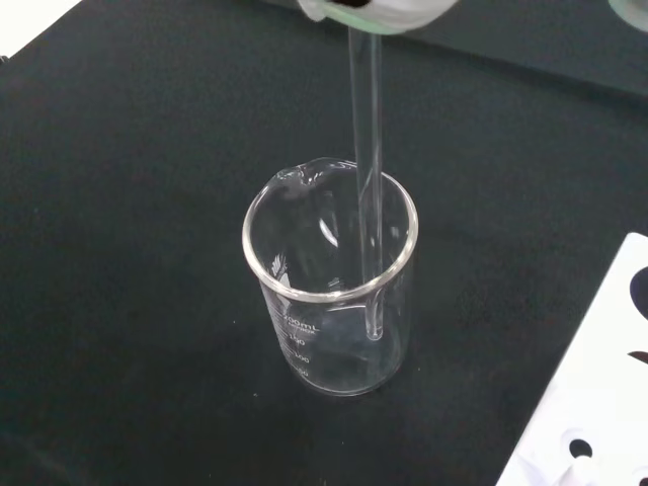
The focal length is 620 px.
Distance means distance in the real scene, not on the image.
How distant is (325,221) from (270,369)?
8.4 cm

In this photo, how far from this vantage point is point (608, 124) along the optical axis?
38.4 centimetres

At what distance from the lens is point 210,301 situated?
334 mm

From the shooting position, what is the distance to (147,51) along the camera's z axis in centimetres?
46.9

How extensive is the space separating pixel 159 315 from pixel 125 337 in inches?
0.80

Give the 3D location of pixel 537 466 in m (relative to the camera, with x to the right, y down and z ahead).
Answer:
(0.090, 0.096, 0.268)

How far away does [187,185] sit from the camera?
38.5cm

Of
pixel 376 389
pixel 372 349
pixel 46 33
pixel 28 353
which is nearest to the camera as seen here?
pixel 372 349

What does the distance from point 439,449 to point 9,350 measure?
22.5cm

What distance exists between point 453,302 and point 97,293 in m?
0.193

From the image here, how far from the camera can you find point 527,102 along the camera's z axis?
40.1 centimetres

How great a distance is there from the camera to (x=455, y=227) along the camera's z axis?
0.349 m

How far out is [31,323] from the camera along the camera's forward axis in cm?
33.6

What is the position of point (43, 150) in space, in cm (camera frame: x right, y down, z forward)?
(-18.9, -6.2, 41.5)

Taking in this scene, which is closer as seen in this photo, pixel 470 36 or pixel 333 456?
pixel 333 456

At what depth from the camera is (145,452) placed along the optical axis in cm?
28.9

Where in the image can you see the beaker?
(330, 294)

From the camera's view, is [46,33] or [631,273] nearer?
[631,273]
